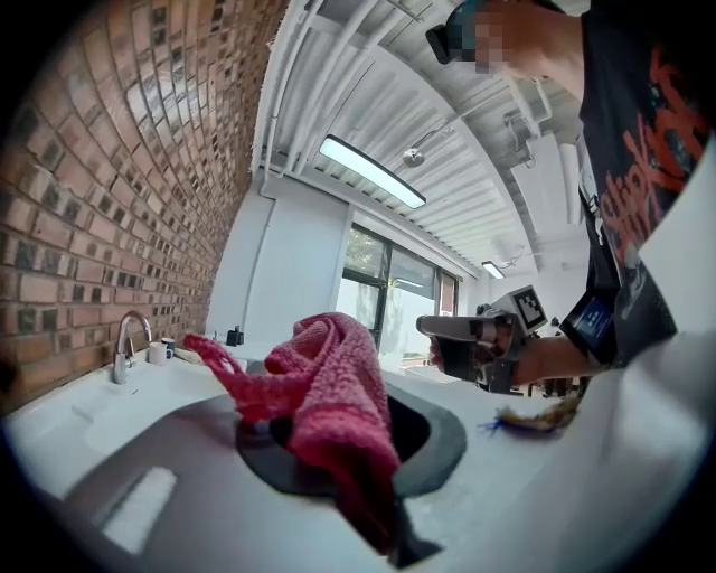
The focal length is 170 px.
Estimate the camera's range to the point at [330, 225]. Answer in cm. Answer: 213.8 centimetres
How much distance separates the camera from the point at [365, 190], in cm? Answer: 227.0 centimetres
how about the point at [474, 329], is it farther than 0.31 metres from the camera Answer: no
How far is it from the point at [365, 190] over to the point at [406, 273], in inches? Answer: 68.7 inches
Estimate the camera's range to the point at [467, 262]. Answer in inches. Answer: 149.0 inches
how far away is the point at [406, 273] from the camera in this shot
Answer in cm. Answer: 327.3 centimetres
